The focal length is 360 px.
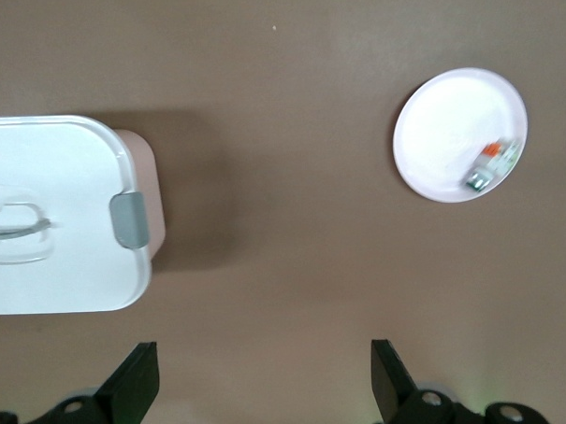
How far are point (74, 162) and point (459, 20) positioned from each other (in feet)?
1.69

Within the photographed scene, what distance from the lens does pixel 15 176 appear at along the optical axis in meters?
0.41

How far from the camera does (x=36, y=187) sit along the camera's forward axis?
410 mm

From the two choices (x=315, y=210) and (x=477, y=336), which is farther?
(x=477, y=336)

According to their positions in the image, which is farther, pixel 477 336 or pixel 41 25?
pixel 477 336

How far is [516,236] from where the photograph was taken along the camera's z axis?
55.9 cm

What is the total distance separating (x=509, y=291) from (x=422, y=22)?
0.44 m

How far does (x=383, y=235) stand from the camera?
1.870 feet

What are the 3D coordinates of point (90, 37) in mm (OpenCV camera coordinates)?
(-270, -245, 510)

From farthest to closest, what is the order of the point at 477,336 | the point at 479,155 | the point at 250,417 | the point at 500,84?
the point at 250,417, the point at 477,336, the point at 479,155, the point at 500,84

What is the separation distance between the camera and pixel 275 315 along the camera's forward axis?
24.34 inches

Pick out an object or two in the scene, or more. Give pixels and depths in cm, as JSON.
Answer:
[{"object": "pink plate", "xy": [459, 133], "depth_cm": 51.8}, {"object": "box", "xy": [52, 216], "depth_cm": 42.1}]

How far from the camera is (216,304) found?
2.031 feet

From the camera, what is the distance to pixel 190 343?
64.3cm

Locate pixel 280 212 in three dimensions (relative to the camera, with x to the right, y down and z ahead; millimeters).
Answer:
(-4, 1, 568)

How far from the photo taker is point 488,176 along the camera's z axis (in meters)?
0.50

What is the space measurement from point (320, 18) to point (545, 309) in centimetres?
58.6

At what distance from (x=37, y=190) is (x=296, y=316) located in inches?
16.41
